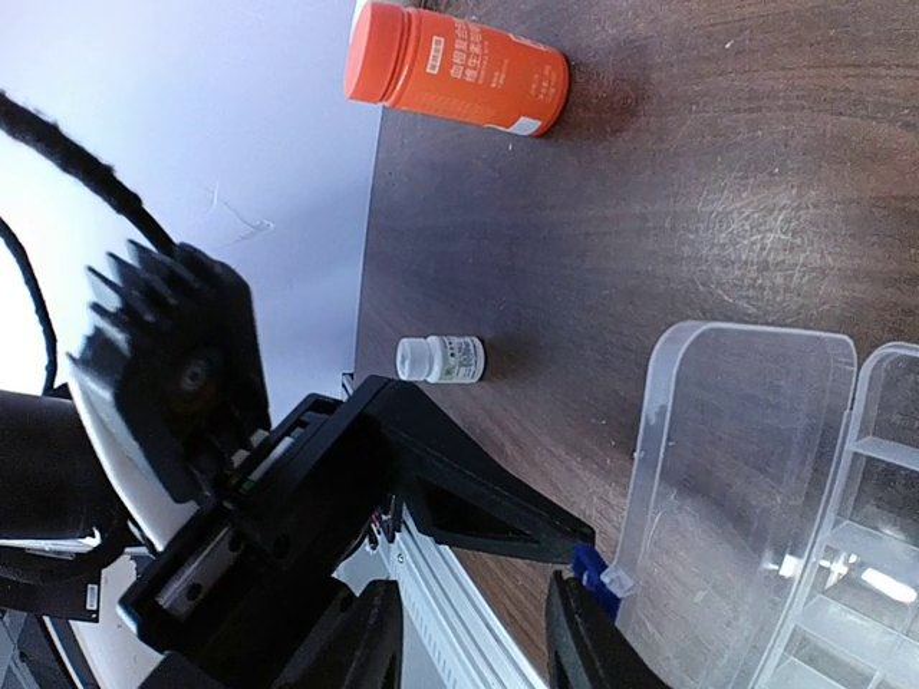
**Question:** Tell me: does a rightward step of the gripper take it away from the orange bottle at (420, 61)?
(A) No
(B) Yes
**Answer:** B

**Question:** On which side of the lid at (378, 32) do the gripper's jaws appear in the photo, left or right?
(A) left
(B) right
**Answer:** B

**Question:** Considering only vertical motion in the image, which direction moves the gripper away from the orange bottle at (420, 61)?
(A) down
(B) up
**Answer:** A

